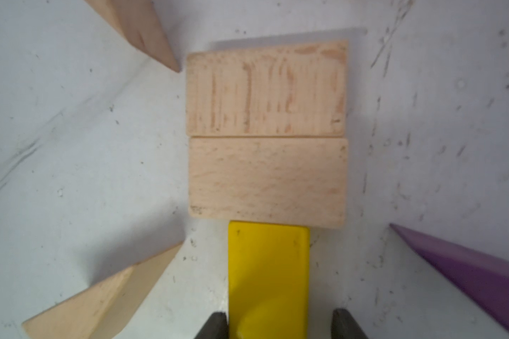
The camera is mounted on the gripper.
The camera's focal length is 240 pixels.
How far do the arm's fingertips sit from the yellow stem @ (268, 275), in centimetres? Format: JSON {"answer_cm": 2.1}
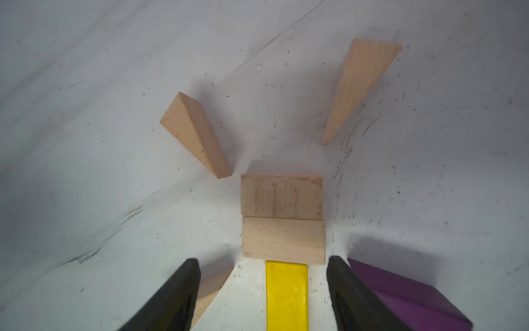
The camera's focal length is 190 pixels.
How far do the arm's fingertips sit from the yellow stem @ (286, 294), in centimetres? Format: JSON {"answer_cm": 6.6}
